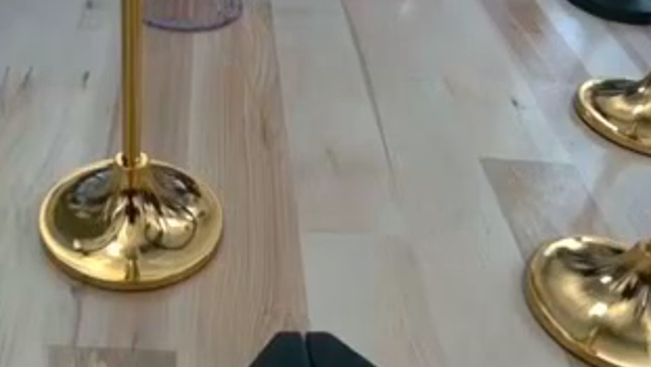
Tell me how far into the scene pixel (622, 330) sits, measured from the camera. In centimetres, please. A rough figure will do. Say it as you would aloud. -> Twenty-five centimetres
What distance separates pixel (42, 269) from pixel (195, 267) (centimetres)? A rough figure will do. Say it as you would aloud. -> Six centimetres
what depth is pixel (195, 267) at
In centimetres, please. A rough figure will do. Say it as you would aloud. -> Twenty-four centimetres
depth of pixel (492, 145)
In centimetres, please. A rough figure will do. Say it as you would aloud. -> Thirty-four centimetres
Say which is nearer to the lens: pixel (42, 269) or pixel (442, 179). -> Pixel (42, 269)
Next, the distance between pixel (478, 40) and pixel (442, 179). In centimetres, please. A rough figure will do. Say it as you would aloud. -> Fourteen centimetres
